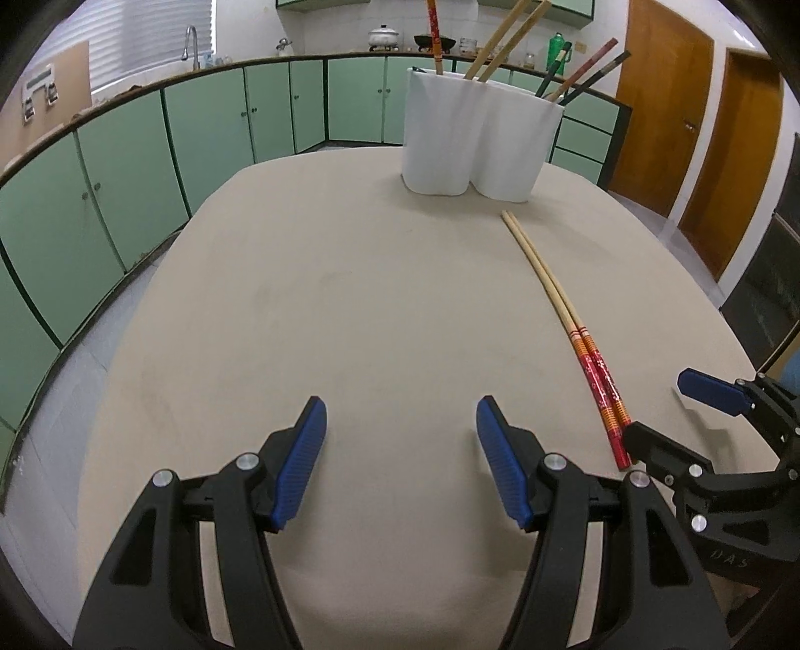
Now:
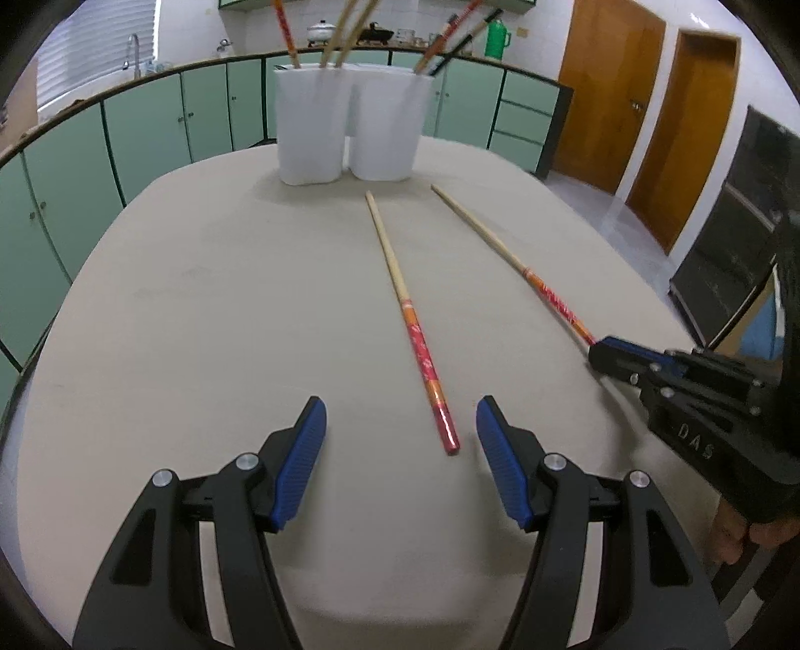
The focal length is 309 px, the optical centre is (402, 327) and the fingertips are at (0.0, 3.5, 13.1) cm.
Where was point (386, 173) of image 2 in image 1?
[509, 194]
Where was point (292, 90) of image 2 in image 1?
[436, 99]
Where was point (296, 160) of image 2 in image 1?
[429, 169]
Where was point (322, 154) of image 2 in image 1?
[455, 167]
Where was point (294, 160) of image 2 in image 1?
[427, 170]
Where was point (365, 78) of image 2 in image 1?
[504, 97]
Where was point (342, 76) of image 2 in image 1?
[485, 91]
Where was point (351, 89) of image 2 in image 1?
[490, 105]
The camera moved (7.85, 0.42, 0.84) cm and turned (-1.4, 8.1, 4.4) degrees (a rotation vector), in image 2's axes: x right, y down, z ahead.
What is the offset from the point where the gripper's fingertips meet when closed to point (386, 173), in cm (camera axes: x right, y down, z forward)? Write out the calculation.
Same point in image 1: (509, 194)
Lens distortion: too large to triangulate
Depth by eye ~ 29.7 cm
Right of the camera ~ -1.7 cm
Down from the camera ~ -16.3 cm
From the fingertips = (right, down, depth) - fingertips = (-1.7, -16.3, 29.7) - (0.0, 3.5, 13.1) = (-1.7, -19.8, 16.6) cm
Between the fingers? no
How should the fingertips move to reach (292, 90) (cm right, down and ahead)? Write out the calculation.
Same point in image 1: (436, 99)
Lens distortion: too large to triangulate
Depth by eye ~ 19.3 cm
Right of the camera ~ -9.4 cm
Down from the camera ~ -20.3 cm
From the fingertips = (right, down, depth) - fingertips = (-9.4, -20.3, 19.3) - (0.0, 3.5, 13.1) = (-9.4, -23.8, 6.2) cm
Between the fingers? no
